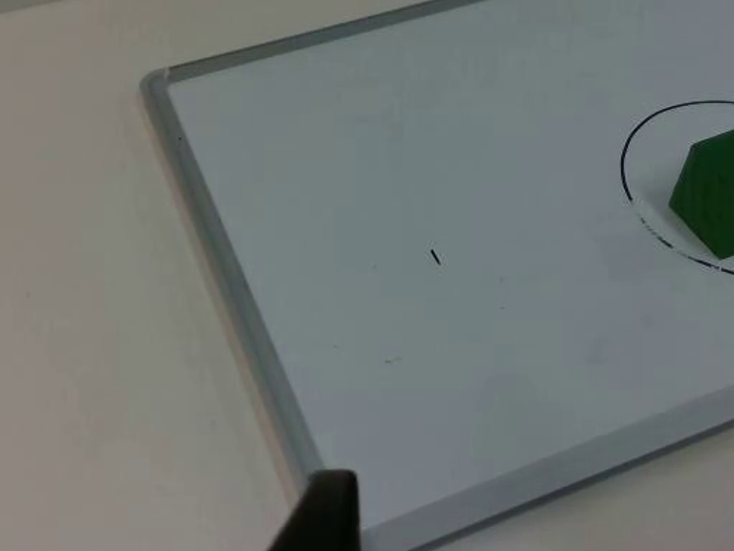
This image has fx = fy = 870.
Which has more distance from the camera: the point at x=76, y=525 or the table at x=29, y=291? It's the table at x=29, y=291.
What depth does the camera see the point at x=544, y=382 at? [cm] Roughly 44.8 cm from the viewpoint.
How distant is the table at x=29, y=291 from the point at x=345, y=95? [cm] Estimated: 24.5 cm.
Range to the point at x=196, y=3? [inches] Maybe 26.9 in.
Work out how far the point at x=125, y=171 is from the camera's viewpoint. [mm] The camera is 559 mm from the point at x=125, y=171.
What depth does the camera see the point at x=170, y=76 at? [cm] Roughly 61.9 cm.
